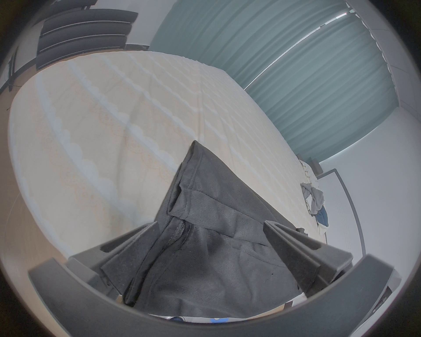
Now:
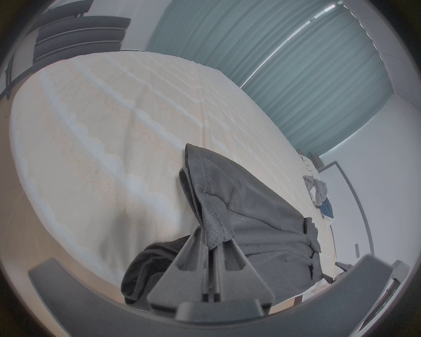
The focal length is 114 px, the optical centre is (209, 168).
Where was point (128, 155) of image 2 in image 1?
[121, 178]
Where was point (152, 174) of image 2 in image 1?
[144, 198]
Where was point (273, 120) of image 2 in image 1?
[275, 124]
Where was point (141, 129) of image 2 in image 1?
[134, 148]
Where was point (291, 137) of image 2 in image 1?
[292, 141]
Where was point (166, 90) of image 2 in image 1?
[163, 98]
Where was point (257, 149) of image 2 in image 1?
[254, 159]
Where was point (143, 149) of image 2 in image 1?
[136, 171]
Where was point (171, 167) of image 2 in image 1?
[162, 189]
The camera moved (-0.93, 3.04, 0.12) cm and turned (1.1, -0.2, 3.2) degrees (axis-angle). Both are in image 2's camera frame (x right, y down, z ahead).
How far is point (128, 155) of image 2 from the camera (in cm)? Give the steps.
Same point in image 1: (121, 178)
Lens distortion: too large to triangulate
Estimated depth ≈ 9.7 cm
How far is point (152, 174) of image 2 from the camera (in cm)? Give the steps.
Same point in image 1: (144, 198)
Lens distortion: too large to triangulate
Estimated depth ≈ 10.6 cm
